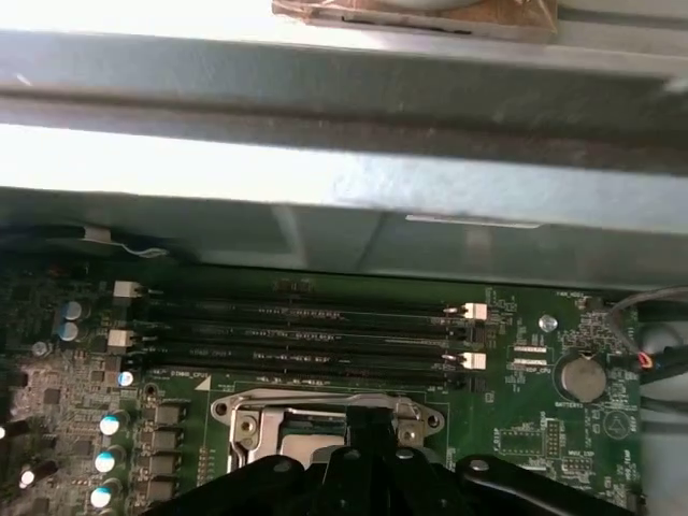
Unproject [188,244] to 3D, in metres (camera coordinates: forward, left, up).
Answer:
(0.162, 0.058, 0.007)

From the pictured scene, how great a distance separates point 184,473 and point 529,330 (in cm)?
16.7

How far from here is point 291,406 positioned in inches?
7.35

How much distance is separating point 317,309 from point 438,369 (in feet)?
0.20

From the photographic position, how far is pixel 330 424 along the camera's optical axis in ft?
0.60

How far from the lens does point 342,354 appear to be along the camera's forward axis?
19.1 cm

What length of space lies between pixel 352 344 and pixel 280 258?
0.05 meters

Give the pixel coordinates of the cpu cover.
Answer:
(253, 413)

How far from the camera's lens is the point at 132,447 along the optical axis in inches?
7.24

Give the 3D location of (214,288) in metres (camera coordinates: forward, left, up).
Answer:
(0.194, 0.058, -0.012)

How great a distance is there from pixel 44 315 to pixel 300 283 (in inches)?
4.57

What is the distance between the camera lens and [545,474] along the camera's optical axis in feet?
0.62

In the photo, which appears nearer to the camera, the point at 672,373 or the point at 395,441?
the point at 395,441

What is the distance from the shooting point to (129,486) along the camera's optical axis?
182 mm

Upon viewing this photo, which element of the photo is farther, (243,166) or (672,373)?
(672,373)

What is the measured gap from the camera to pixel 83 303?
0.19m

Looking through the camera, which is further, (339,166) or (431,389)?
(431,389)

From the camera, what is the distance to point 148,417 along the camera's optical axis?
18.5 centimetres
